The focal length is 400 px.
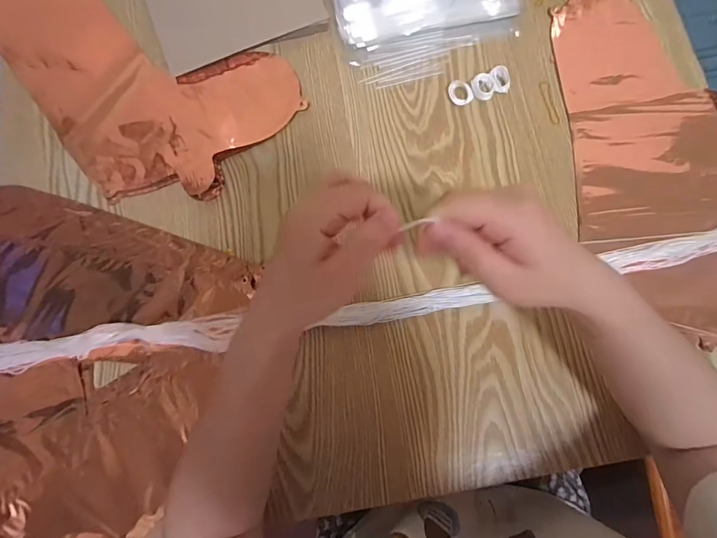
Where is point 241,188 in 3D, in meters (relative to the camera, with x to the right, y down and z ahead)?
(-0.124, -0.087, 0.449)

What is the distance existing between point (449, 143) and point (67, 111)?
44.1cm

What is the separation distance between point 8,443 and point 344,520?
358 mm

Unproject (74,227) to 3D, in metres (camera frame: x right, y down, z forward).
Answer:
(-0.301, -0.044, 0.457)

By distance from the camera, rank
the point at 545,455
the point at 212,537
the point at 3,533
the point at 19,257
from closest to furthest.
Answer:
the point at 212,537 → the point at 545,455 → the point at 3,533 → the point at 19,257

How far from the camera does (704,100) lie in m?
0.40

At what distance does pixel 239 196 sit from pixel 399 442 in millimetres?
303

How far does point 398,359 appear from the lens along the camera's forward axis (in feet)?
1.29

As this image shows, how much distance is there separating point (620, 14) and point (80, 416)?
72.1 centimetres

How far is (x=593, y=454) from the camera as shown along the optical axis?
1.161 ft

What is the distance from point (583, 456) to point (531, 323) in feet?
0.42

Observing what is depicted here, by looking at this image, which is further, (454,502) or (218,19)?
(218,19)

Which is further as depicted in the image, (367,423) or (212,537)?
(367,423)

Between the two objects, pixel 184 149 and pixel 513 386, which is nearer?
pixel 513 386

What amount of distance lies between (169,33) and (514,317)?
20.07 inches

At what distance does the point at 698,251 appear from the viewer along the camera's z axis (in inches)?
14.84

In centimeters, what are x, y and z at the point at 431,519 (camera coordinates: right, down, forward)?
(7.3, 24.4, 38.6)

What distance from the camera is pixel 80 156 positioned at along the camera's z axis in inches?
18.76

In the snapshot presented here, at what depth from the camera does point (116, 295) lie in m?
0.43

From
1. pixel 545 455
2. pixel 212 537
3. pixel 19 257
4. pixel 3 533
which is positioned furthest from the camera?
pixel 19 257

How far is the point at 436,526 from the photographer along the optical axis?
37.9 centimetres

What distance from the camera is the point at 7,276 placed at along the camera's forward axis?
17.83 inches

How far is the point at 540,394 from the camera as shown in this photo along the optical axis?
370mm
